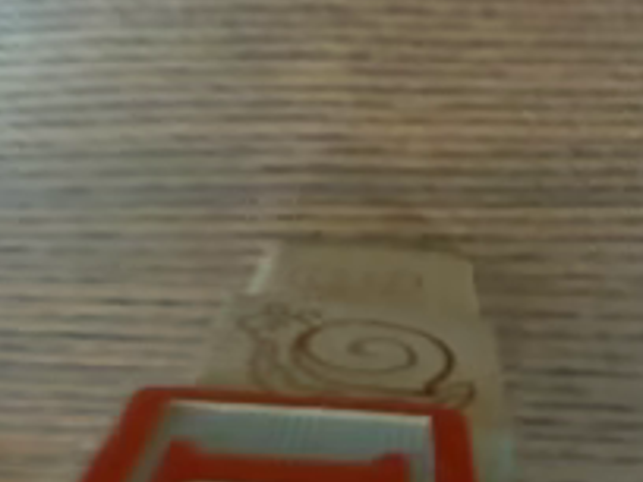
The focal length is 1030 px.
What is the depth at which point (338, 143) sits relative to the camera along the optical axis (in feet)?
0.487

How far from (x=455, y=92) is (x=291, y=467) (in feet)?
0.249

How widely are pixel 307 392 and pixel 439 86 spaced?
0.190ft

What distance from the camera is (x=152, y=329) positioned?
0.160 metres

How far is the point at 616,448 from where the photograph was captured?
0.158 metres

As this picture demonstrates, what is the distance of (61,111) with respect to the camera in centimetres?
15.2

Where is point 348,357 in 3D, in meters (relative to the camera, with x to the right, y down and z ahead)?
(0.003, 0.013, 0.114)

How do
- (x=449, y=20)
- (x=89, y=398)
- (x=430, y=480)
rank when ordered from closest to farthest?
(x=430, y=480), (x=449, y=20), (x=89, y=398)

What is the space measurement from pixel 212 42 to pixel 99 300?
44mm

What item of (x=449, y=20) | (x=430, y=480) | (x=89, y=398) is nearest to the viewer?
(x=430, y=480)

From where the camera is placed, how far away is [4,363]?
0.538 ft

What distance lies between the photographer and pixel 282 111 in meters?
0.148

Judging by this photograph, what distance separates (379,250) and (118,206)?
4.0 centimetres

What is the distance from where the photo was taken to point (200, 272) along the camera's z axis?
0.157 m

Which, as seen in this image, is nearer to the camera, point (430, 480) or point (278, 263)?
point (430, 480)

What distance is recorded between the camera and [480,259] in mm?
151

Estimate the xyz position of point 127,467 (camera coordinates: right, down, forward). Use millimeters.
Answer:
(-16, 18, 82)

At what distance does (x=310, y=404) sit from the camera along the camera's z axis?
0.094 m

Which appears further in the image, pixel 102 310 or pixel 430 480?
pixel 102 310

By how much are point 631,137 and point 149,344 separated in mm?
79

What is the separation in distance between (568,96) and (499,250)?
0.024 meters

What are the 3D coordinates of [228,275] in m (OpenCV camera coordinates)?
(-0.014, 0.005, 0.156)

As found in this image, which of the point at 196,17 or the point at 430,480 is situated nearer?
the point at 430,480
